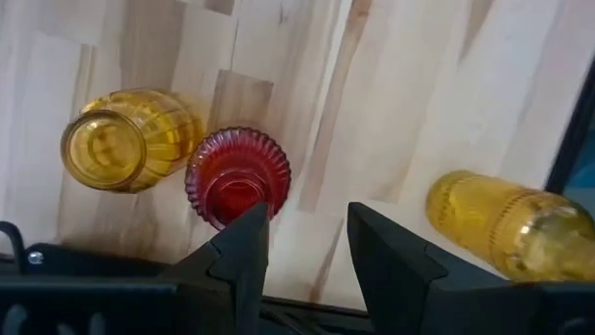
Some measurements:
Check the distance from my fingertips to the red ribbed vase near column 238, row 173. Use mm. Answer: I'd put it at 45 millimeters.
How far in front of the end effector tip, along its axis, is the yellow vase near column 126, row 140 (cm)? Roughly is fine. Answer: Around 4 centimeters forward.
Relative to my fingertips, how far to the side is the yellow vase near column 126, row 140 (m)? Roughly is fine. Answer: For the yellow vase near column 126, row 140: 0.08 meters to the left.
